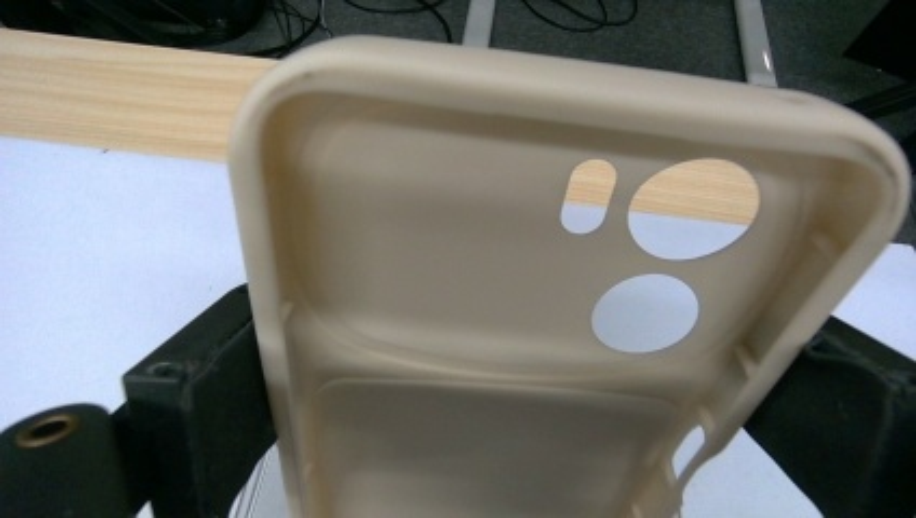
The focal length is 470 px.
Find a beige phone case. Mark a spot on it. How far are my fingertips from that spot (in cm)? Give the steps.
Where the fingertips would meet: at (494, 286), depth ≈ 11.2 cm
Beige phone case: at (476, 324), depth ≈ 7.5 cm
Ahead = object depth - fingertip depth = 7.5 - 11.2 = -3.7 cm
Right of the fingertips ≈ -0.6 cm
Down from the fingertips ≈ 0.4 cm
Straight-line distance = √(ahead² + right² + down²) = √((-3.7)² + (-0.6)² + 0.4²) = 3.8 cm
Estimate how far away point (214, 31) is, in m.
1.16
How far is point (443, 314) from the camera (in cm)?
7.4
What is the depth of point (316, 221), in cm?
6.5
